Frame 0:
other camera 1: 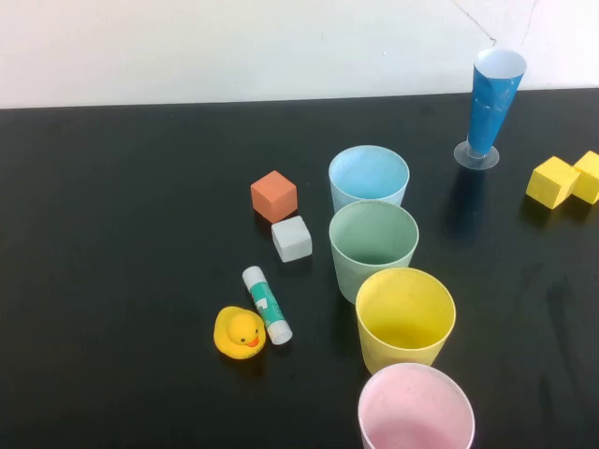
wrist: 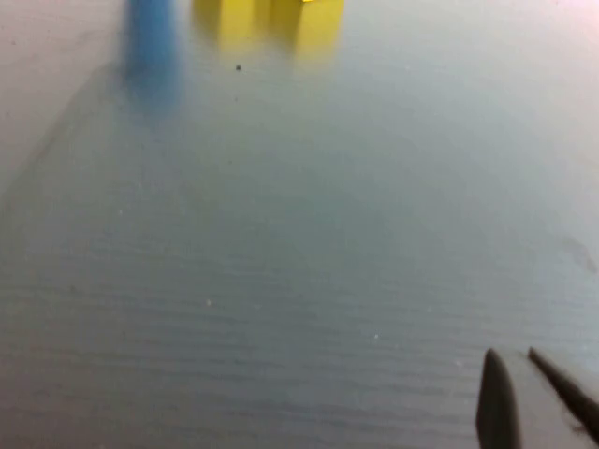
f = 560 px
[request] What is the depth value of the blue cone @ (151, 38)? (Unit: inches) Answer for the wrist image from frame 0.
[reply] 9.4 inches.
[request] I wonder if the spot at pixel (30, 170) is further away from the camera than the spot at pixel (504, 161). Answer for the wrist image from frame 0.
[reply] No.
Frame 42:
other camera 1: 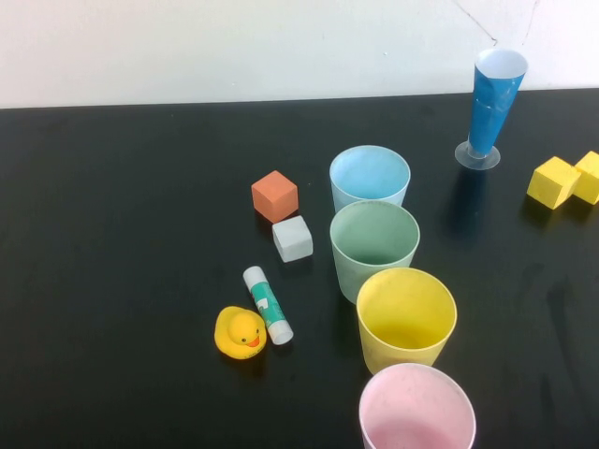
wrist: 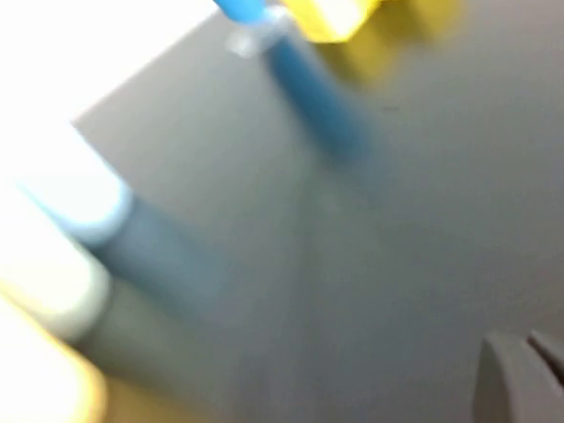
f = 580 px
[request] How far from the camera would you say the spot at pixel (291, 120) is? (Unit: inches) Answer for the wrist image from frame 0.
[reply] 8.3 inches.
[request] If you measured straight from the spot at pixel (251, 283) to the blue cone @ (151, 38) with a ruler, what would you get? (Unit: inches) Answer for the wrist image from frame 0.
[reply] 5.5 inches.
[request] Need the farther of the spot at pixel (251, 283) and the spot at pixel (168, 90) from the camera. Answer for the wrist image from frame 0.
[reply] The spot at pixel (168, 90).
